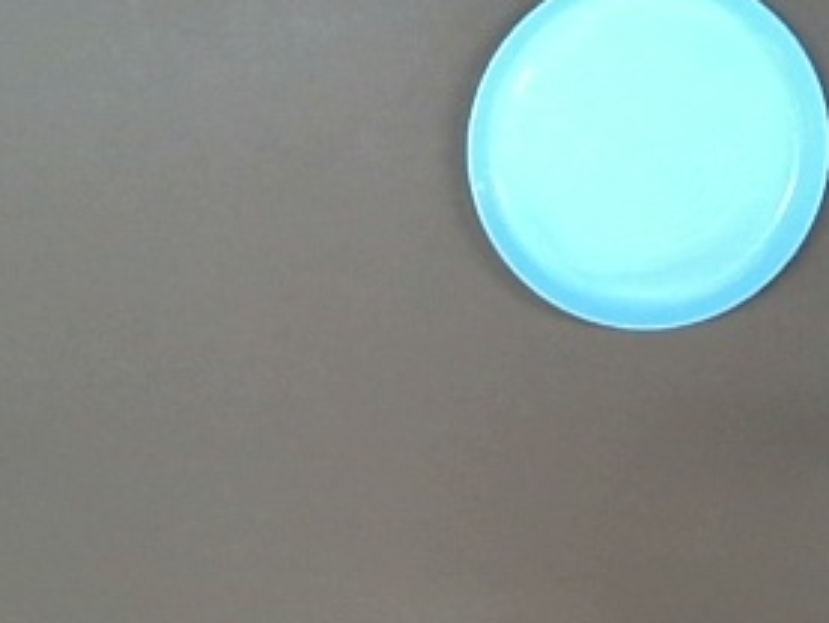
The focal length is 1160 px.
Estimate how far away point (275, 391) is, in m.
0.651
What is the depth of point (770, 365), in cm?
63.0
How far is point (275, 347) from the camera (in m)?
0.647
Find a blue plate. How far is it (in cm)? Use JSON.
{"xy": [651, 129], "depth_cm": 60.5}
